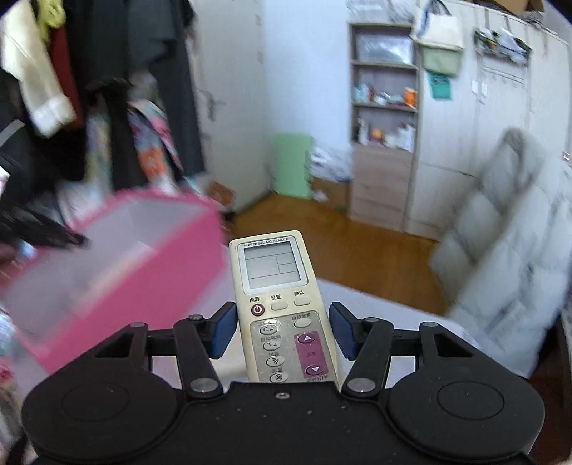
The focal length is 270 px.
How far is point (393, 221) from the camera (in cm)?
188.3
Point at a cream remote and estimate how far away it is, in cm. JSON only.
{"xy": [289, 343], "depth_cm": 11.7}
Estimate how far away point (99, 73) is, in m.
0.614
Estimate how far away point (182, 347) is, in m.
0.075
